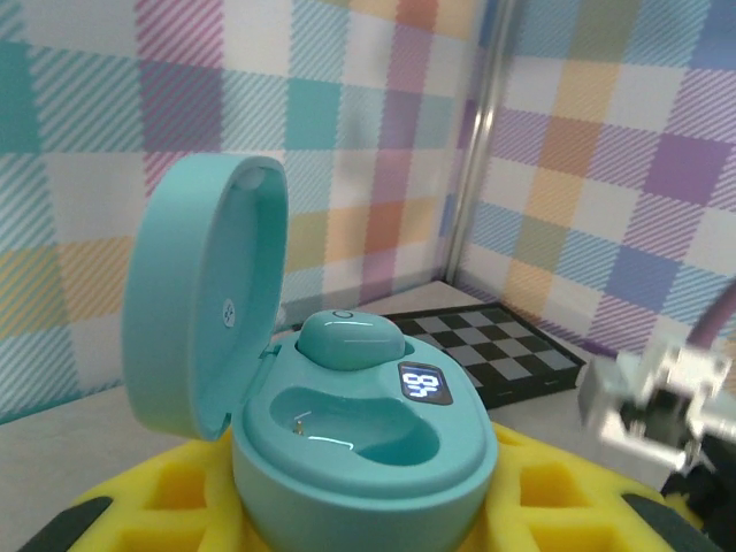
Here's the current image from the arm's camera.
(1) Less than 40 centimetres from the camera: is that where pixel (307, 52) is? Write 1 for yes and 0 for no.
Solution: 0
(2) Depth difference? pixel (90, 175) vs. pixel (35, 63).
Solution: 5.9 centimetres.
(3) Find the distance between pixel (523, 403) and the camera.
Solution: 57.3 centimetres.
